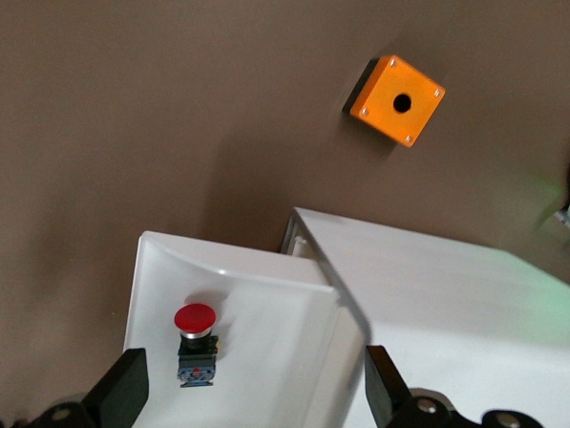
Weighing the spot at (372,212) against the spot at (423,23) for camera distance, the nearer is the spot at (423,23).
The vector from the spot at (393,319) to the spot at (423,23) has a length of thirty-seven centimetres.
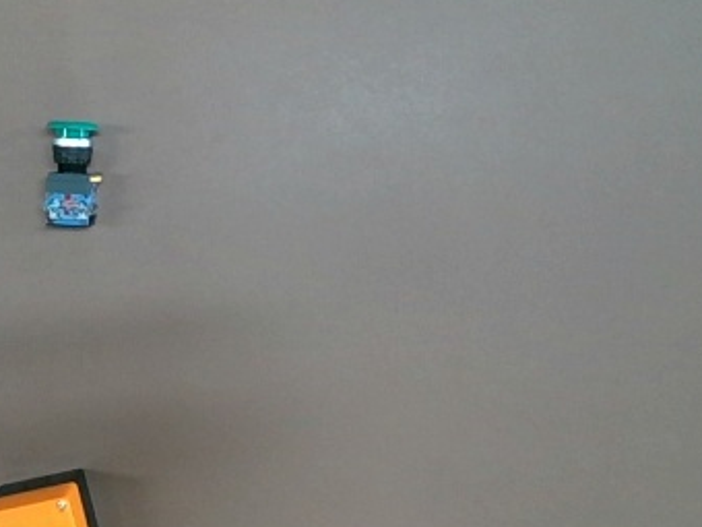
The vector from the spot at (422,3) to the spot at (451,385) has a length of thirty centimetres.
